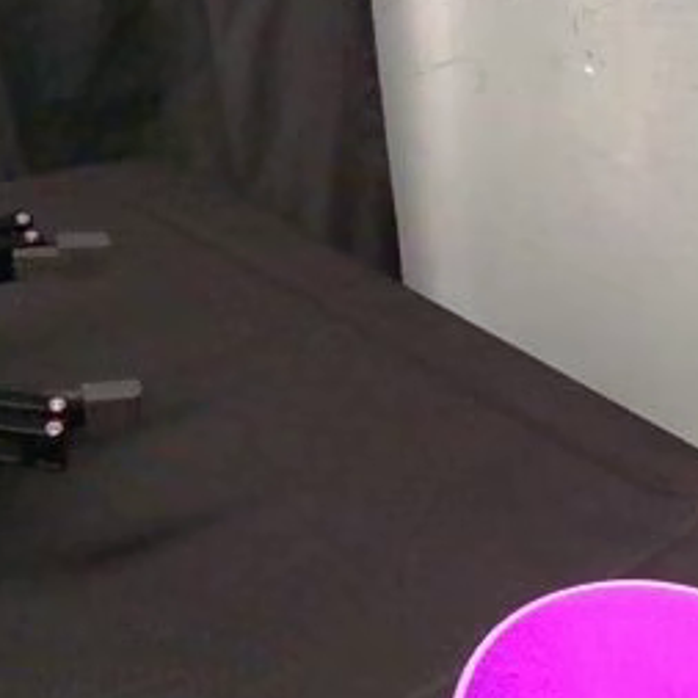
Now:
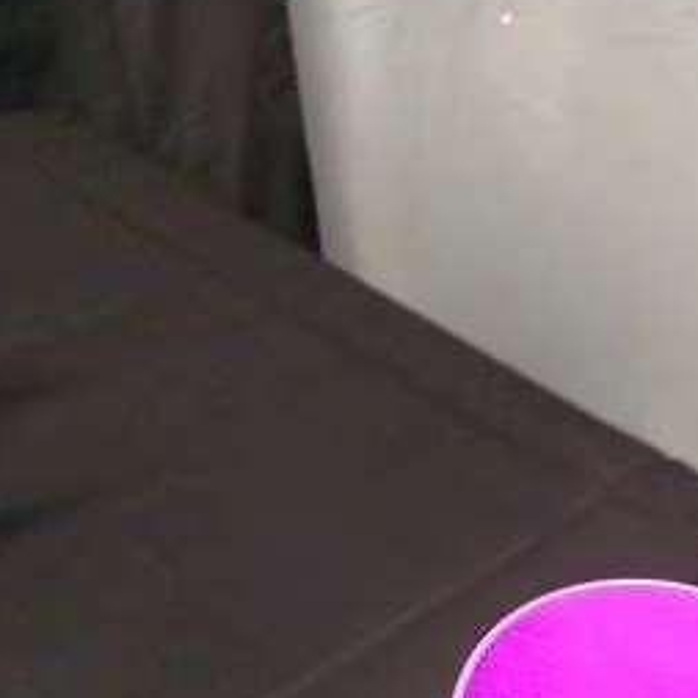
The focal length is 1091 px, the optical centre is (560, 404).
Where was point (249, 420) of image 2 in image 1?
[366, 445]
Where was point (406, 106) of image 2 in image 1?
[488, 153]
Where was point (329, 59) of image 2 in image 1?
[413, 109]
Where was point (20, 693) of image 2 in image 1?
[173, 692]
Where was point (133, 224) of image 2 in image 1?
[243, 264]
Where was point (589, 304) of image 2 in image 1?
[666, 344]
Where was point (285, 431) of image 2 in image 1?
[400, 456]
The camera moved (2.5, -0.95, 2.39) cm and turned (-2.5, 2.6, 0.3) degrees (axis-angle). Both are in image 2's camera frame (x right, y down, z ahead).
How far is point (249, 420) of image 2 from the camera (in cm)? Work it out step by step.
Match in image 1: (366, 445)
Lens distortion: small
Corrected for the turn = (366, 445) rotated by (2.5, -2.6, -0.3) degrees = (315, 399)
Parallax in x = 315 − 249 = 66 px
Pixels from centre = 315 − 560 = -245 px
Depth = (focal length × move right − pixels from centre × move ahead) ÷ parallax = (1091 × 2.5 − (-245) × 2.39) ÷ 66 = (2727.5 − (-585.55)) ÷ 66 = 3313.05 ÷ 66 = 50.2 cm
